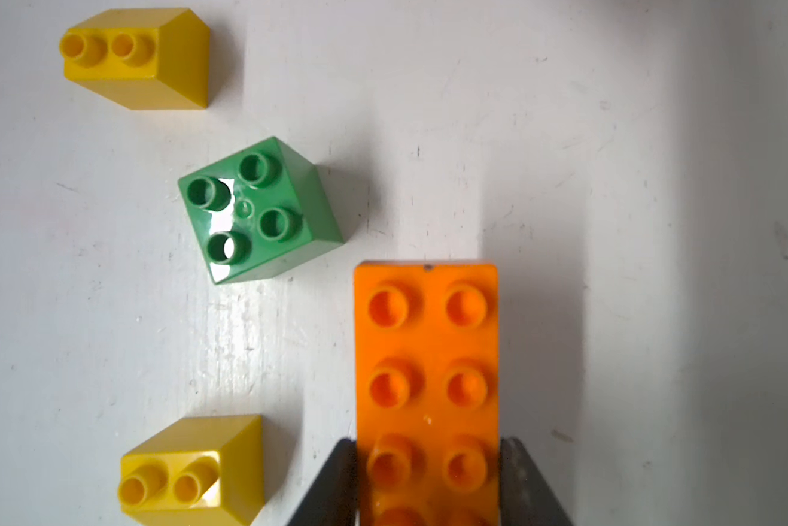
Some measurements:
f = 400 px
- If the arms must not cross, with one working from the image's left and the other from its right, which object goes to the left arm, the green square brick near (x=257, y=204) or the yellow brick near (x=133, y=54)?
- The yellow brick.
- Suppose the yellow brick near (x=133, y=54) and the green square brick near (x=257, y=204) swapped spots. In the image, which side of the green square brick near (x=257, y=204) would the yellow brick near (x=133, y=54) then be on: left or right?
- Right.
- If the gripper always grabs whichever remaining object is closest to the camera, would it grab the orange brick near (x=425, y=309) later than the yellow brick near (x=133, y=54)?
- No.
